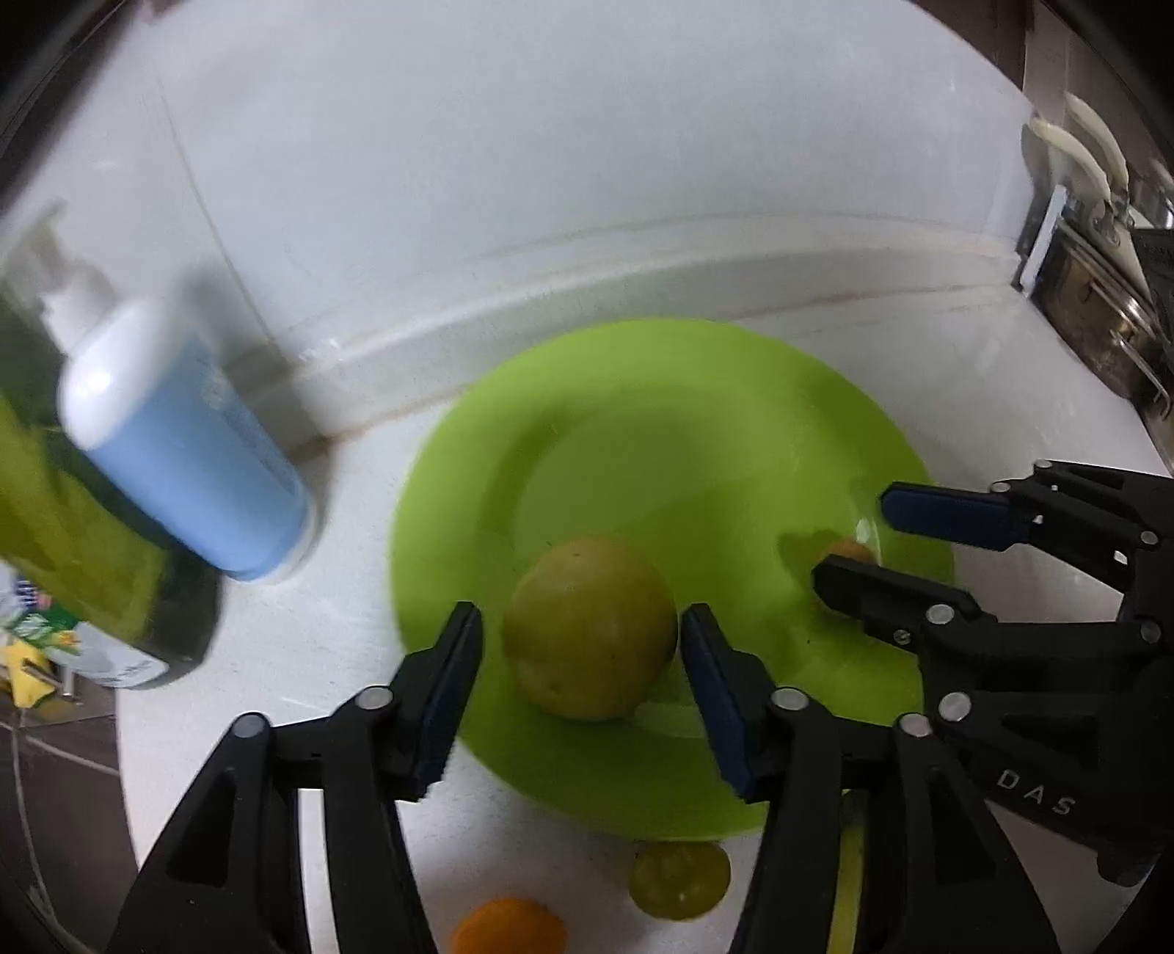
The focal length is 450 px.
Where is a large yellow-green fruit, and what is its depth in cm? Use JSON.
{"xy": [588, 627], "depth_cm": 9.5}
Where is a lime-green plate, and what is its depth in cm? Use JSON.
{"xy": [706, 445], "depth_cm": 18.8}
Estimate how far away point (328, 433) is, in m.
0.21
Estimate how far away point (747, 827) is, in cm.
9.6
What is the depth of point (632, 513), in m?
0.17
